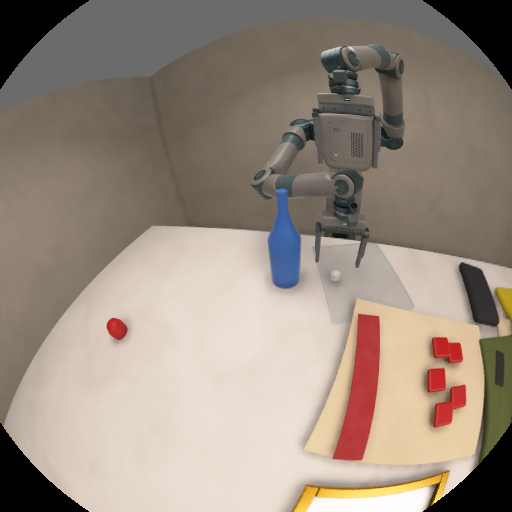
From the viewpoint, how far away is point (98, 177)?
1.30 metres

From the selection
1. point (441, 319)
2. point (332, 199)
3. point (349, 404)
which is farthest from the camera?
point (332, 199)

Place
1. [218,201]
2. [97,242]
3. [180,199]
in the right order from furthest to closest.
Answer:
[180,199], [218,201], [97,242]

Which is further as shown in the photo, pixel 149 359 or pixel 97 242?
pixel 97 242

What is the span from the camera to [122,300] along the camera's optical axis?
0.68 meters

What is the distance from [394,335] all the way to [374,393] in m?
0.18

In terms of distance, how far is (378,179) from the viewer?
144.9 centimetres

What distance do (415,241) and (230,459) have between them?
98.58 inches

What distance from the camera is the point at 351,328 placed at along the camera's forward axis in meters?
0.44

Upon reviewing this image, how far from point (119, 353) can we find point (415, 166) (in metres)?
2.50

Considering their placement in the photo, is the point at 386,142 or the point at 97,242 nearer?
the point at 386,142

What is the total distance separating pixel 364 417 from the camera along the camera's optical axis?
0.24 metres

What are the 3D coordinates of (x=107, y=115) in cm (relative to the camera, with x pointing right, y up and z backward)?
(-163.7, 154.8, -111.6)

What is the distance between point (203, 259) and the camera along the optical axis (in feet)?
2.73

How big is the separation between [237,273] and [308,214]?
1563 mm

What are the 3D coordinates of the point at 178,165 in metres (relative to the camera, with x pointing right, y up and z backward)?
(-1.075, 1.255, -2.185)

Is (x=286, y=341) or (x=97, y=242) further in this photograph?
(x=97, y=242)

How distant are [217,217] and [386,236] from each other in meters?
2.24

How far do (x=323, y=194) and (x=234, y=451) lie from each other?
684mm

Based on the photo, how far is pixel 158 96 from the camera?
1532 mm

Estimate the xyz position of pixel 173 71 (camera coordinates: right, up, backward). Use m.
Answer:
(-1.007, 2.252, -1.261)

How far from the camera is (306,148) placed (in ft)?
5.11

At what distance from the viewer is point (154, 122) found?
1741mm
